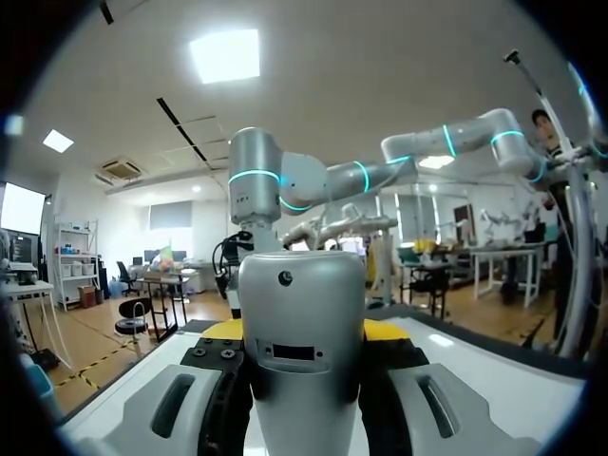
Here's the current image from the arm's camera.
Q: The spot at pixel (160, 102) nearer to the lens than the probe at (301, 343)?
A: no
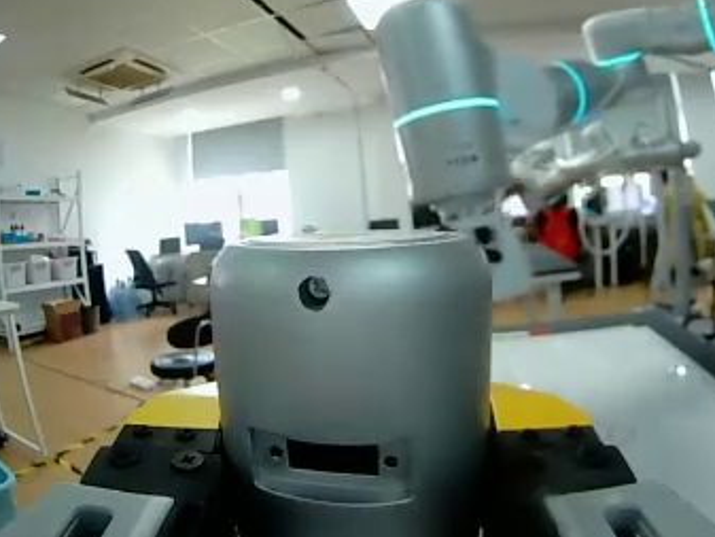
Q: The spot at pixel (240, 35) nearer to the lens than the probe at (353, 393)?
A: no
